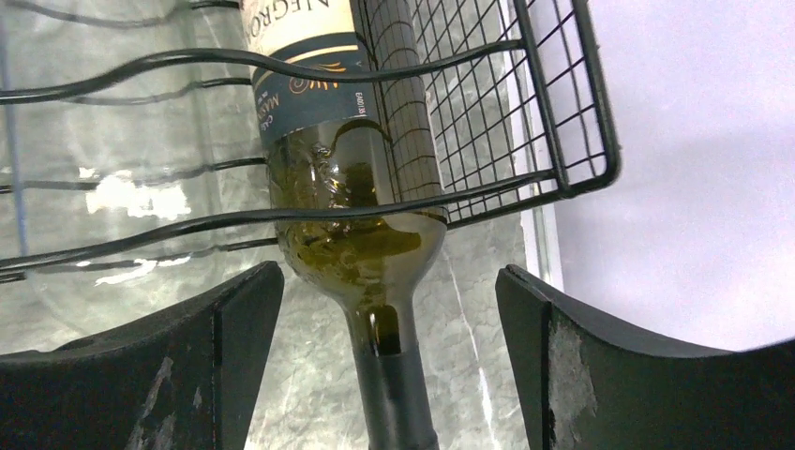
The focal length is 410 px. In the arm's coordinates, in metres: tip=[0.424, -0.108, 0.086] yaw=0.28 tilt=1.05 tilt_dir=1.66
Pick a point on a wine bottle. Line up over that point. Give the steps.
Wine bottle: pixel (346, 136)
Spot straight below the gripper: (383, 274)
Error right in the image ≈ -0.017 m
Error up in the image ≈ 0.051 m
Image right, in the arm's axes = (cos(yaw), sin(yaw)) = (cos(0.28), sin(0.28)) = (0.961, 0.276)
Image up, in the arm's axes = (-sin(yaw), cos(yaw)) = (-0.276, 0.961)
Move = error right × image right + error up × image up = -0.017 × (0.961, 0.276) + 0.051 × (-0.276, 0.961) = (-0.030, 0.044) m
New position = tip + move = (0.424, -0.108) + (-0.030, 0.044) = (0.394, -0.064) m
Length of the move = √((-0.030)² + 0.044²) = 0.053 m
Already lined up (within 0.02 m)? 0.053 ≥ 0.02, so no
